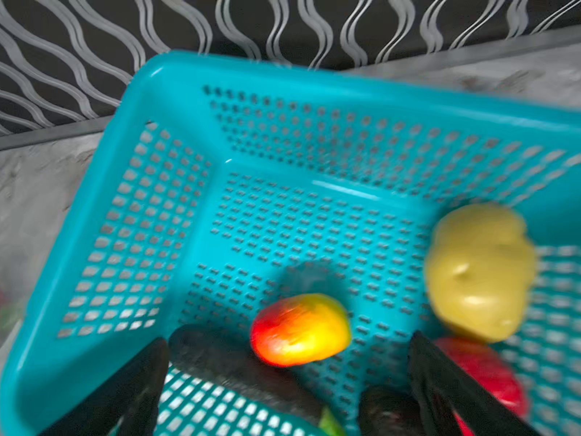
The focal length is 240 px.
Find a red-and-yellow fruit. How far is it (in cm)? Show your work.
Pixel: (300, 329)
Edge pixels: (251, 342), (348, 318)
Size in pixels = sqrt((348 - 251)^2 + (342 - 318)^2) = 100 px
Physical size ≈ 8.0 cm
Distance from the camera = focal length * physical size / size in pixels = 240 * 8.0 / 100 = 19.2 cm
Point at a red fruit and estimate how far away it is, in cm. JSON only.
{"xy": [477, 359], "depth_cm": 15.7}
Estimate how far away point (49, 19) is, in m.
0.238
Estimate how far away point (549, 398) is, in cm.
14.8
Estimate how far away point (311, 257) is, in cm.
23.8
